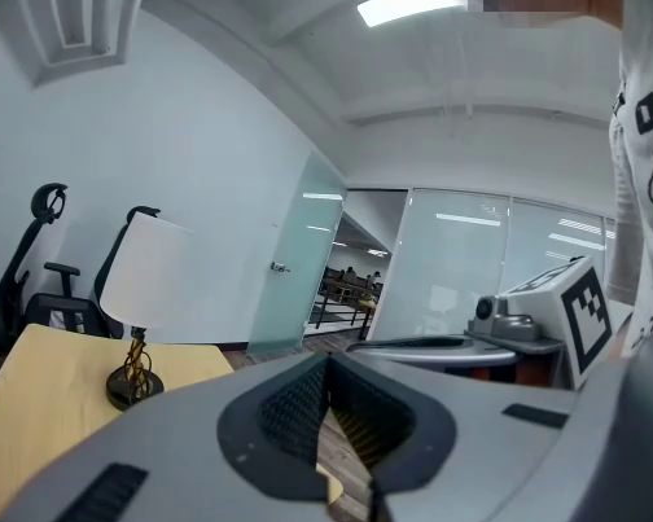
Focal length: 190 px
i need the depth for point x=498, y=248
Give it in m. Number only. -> 1.49
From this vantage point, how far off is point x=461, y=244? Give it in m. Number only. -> 1.68
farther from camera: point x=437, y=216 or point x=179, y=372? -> point x=437, y=216
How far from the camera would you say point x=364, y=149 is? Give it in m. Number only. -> 2.52
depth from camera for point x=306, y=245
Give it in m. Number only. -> 2.22
